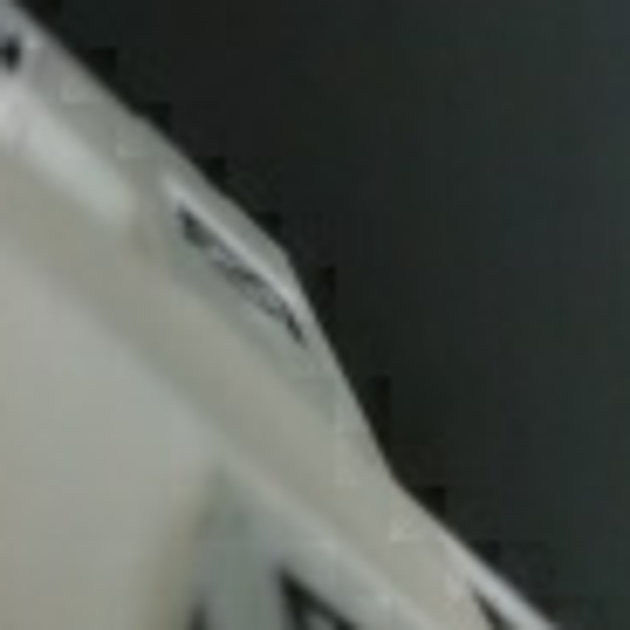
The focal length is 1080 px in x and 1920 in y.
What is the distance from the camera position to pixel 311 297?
19.6 cm

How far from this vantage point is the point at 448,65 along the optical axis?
196 mm

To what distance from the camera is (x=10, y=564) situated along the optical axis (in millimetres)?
98

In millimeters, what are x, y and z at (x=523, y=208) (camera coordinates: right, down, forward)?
(37, -10, 202)

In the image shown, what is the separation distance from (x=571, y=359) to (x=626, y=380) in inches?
0.44

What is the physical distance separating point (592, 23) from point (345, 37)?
44 millimetres

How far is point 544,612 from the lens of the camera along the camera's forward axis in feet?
0.701

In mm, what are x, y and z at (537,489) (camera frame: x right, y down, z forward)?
(42, 19, 210)

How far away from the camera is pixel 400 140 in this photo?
0.196 m

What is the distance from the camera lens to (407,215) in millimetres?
198

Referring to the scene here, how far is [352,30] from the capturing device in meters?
0.191

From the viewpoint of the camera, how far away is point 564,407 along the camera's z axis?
0.687ft

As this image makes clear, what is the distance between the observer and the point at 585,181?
0.204 metres

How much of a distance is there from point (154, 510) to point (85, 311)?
12 mm

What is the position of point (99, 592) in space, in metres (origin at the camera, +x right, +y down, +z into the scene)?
(-0.020, 0.015, 0.100)

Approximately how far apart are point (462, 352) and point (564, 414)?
21 mm
